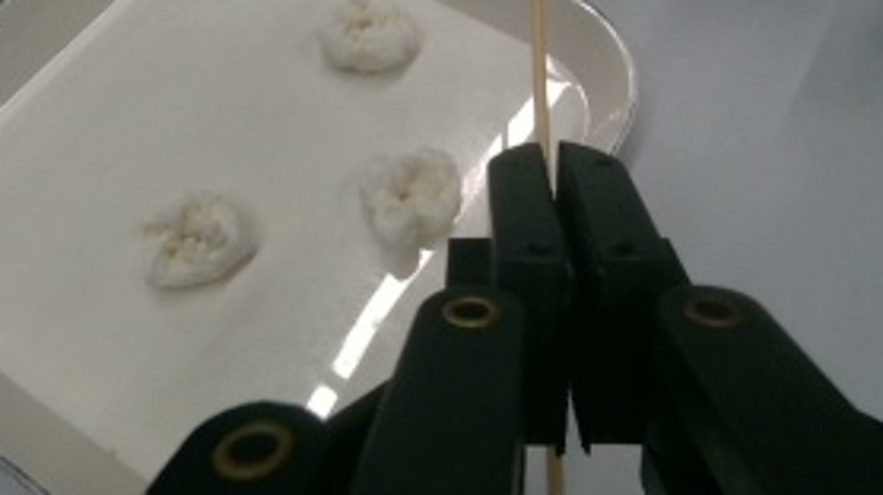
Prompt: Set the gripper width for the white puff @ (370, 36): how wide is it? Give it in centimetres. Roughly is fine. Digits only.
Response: 2

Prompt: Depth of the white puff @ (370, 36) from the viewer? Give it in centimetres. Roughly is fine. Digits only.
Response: 18

